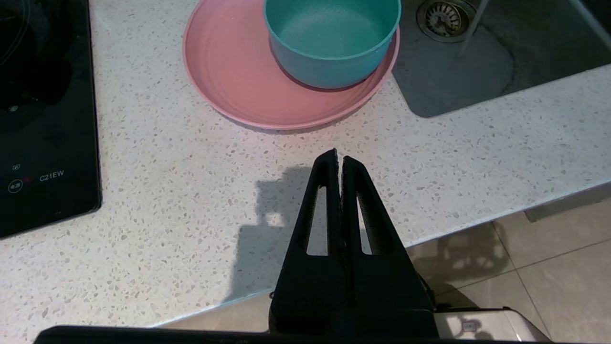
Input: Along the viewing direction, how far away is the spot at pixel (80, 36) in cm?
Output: Somewhere near 33.2 cm.
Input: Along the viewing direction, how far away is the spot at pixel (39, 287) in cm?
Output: Somewhere near 26.2 cm.
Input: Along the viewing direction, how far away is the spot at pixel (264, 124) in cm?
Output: Somewhere near 27.3 cm.
